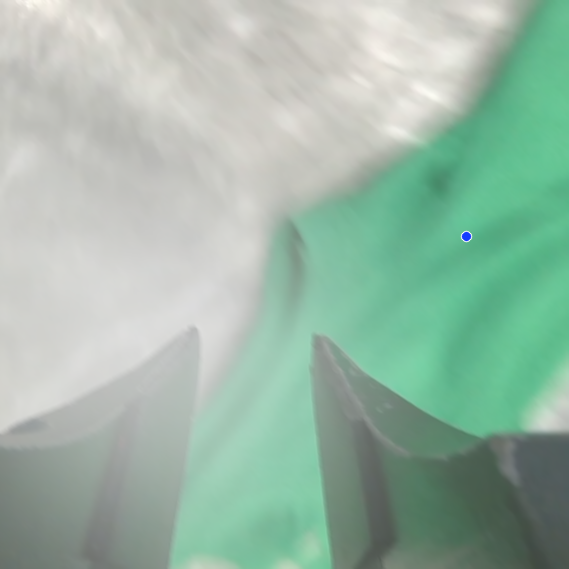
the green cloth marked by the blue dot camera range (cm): 24.3
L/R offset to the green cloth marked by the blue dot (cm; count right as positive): 10.6
